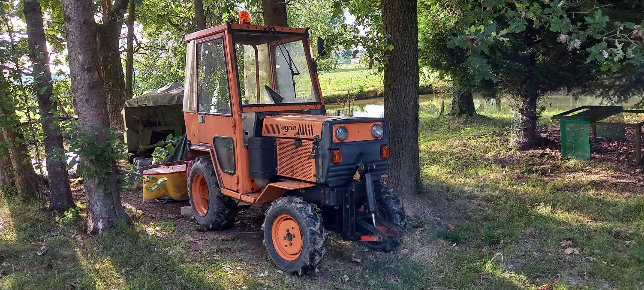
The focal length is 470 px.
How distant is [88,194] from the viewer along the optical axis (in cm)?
549

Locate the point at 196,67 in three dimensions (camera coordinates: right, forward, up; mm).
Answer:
(-1509, 5590, 923)

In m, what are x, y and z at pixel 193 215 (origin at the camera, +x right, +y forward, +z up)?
(-1.72, 6.26, -0.94)

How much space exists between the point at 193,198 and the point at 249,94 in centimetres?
174

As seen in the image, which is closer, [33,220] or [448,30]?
[33,220]

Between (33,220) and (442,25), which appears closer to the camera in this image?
(33,220)

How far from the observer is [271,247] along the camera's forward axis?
4712 mm

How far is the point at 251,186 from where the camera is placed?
5199mm

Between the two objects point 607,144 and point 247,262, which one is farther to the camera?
point 607,144

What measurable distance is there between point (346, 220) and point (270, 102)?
168cm

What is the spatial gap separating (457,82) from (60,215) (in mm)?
7714

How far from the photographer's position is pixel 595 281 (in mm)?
4369

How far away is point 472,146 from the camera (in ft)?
35.5

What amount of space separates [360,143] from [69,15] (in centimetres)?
353

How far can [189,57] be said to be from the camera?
578cm

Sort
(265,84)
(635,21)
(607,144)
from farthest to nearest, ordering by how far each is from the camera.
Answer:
(607,144), (635,21), (265,84)

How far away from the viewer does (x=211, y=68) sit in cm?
544

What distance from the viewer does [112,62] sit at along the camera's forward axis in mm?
10689

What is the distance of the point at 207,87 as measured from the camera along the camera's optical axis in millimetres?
5538

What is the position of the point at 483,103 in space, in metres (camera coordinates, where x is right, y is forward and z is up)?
(6.92, 20.11, 1.78)

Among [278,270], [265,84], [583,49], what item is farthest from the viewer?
[583,49]

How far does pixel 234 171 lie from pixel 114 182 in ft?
5.12

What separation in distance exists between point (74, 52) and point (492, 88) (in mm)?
7746
